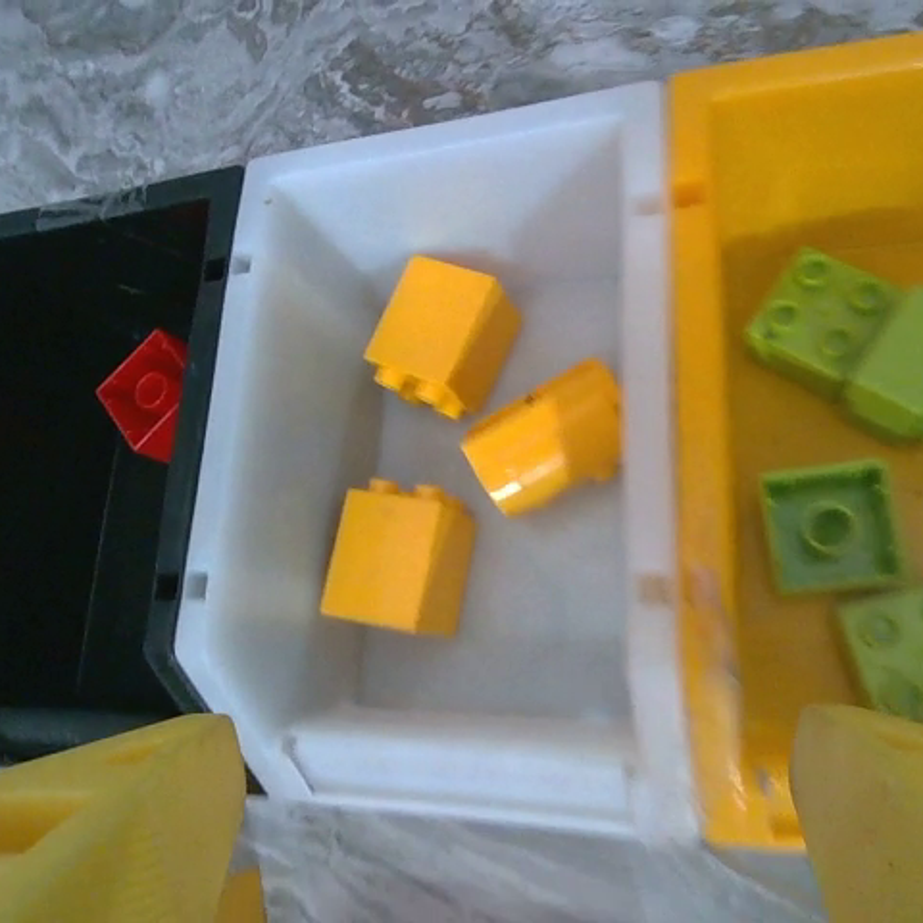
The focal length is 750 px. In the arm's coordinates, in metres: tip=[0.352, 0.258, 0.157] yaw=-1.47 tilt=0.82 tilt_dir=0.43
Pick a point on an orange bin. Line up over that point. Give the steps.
Orange bin: pixel (708, 481)
Spot straight below the gripper: (630, 730)
Error right in the picture ≈ 0.023 m
Error up in the picture ≈ 0.048 m
Picture right, in the arm's axes = (cos(yaw), sin(yaw)) = (cos(-1.47), sin(-1.47)) = (0.101, -0.995)
Picture up, in the arm's axes = (-sin(yaw), cos(yaw)) = (0.995, 0.101)
Move = error right × picture right + error up × picture up = 0.023 × (0.101, -0.995) + 0.048 × (0.995, 0.101) = (0.050, -0.018) m
Goal = tip + move = (0.352, 0.258) + (0.050, -0.018) = (0.402, 0.240) m
Length of the move = √(0.050² + (-0.018)²) = 0.053 m
Lined up before the move (within 0.02 m)? 0.053 ≥ 0.02, so no
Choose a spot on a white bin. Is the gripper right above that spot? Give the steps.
White bin: pixel (468, 760)
Spot straight below the gripper: (630, 730)
Error right in the picture ≈ -0.046 m
Error up in the picture ≈ -0.007 m
Picture right, in the arm's axes = (cos(yaw), sin(yaw)) = (cos(-1.47), sin(-1.47)) = (0.101, -0.995)
Picture up, in the arm's axes = (-sin(yaw), cos(yaw)) = (0.995, 0.101)
Move = error right × picture right + error up × picture up = -0.046 × (0.101, -0.995) + (-0.007) × (0.995, 0.101) = (-0.012, 0.045) m
Goal = tip + move = (0.352, 0.258) + (-0.012, 0.045) = (0.340, 0.303) m
Length of the move = √((-0.012)² + 0.045²) = 0.047 m
Lined up (within 0.02 m)? 0.047 ≥ 0.02, so no
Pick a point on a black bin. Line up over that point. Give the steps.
Black bin: pixel (6, 577)
Spot straight below the gripper: (630, 730)
Error right in the picture ≈ -0.218 m
Error up in the picture ≈ 0.051 m
Picture right, in the arm's axes = (cos(yaw), sin(yaw)) = (cos(-1.47), sin(-1.47)) = (0.101, -0.995)
Picture up, in the arm's axes = (-sin(yaw), cos(yaw)) = (0.995, 0.101)
Move = error right × picture right + error up × picture up = -0.218 × (0.101, -0.995) + 0.051 × (0.995, 0.101) = (0.029, 0.222) m
Goal = tip + move = (0.352, 0.258) + (0.029, 0.222) = (0.381, 0.480) m
Length of the move = √(0.029² + 0.222²) = 0.224 m
Lined up before the move (within 0.02 m)? 0.224 ≥ 0.02, so no
